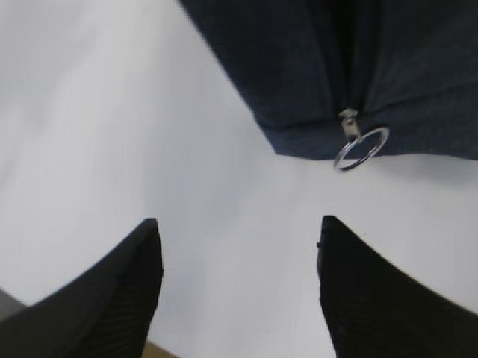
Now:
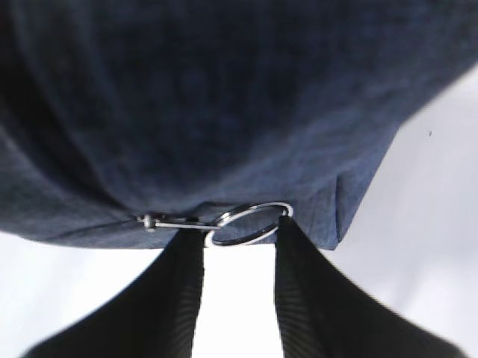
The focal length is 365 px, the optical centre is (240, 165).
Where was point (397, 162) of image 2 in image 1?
out of view
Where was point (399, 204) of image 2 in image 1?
out of view
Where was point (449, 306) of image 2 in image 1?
out of view
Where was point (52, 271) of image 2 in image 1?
[226, 174]
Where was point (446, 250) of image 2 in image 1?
out of view
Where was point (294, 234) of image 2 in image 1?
on the gripper
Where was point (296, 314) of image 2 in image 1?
on the gripper
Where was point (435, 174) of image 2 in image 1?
out of view
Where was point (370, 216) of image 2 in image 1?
out of view
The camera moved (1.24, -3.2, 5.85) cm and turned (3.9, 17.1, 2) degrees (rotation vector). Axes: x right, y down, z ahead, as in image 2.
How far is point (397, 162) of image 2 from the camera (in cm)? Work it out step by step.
Match in image 1: out of view, so can't triangulate
Estimated depth ≈ 18.5 cm
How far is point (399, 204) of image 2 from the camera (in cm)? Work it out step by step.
Match in image 1: out of view, so can't triangulate
Estimated depth ≈ 17.9 cm
